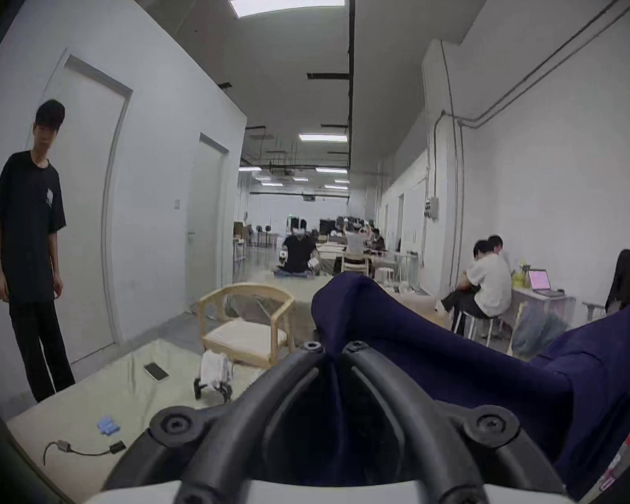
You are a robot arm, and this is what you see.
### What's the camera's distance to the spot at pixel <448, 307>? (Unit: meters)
about 2.093 m

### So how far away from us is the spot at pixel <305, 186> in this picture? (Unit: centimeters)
about 764.2 cm

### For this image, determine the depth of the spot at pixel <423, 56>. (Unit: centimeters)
about 338.6 cm

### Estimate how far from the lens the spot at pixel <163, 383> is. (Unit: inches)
about 28.7 in

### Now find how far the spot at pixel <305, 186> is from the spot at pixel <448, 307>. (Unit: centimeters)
about 651.3 cm

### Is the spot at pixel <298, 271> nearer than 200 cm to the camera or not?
no

